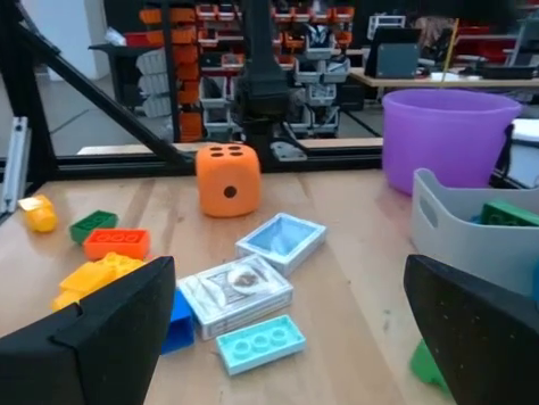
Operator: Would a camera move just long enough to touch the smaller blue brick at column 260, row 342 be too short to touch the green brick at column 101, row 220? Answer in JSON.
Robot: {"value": "yes"}
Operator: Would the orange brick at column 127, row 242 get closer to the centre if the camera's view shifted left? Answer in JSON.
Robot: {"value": "yes"}
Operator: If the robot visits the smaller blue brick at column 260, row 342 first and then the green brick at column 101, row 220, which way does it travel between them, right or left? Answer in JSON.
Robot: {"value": "left"}
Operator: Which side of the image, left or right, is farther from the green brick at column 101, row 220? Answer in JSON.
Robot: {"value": "right"}
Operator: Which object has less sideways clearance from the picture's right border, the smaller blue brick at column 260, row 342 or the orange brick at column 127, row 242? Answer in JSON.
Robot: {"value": "the smaller blue brick"}
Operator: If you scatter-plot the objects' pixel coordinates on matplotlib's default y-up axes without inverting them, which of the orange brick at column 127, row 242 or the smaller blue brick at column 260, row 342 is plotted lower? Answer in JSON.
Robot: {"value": "the orange brick"}
